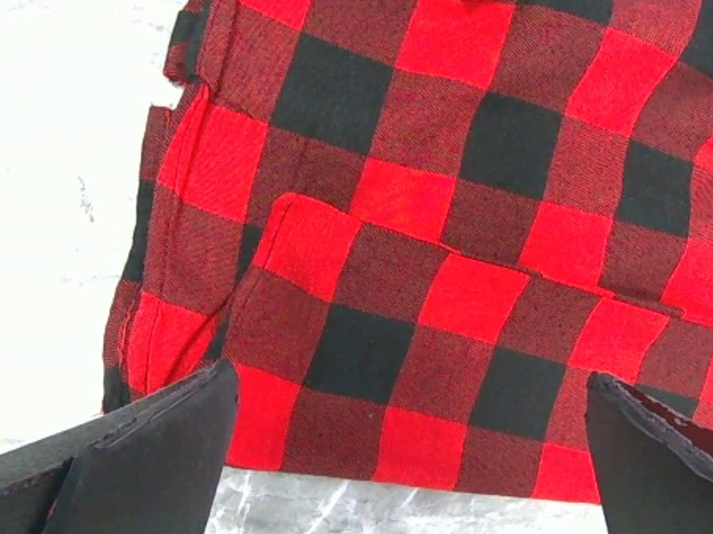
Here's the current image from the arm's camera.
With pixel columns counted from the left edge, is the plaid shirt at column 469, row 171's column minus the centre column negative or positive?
Positive.
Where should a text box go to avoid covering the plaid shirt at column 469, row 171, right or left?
Left.
